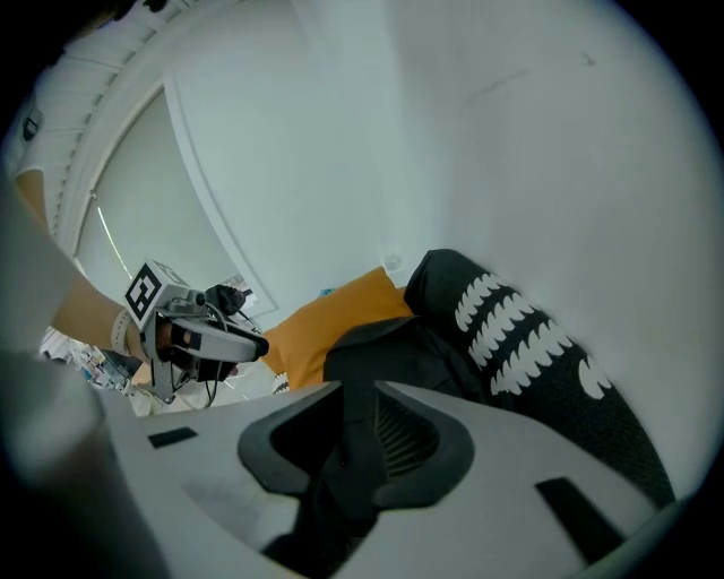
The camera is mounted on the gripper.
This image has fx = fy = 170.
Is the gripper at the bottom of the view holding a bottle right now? No, no bottle in it.
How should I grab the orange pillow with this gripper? Pinch a corner or edge of the fabric and close firmly, since it's soft and will compress.
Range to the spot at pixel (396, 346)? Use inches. Approx. 9.7 inches
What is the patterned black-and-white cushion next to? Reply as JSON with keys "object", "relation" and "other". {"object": "patterned black-and-white cushion", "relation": "next to", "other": "plain black fabric item"}
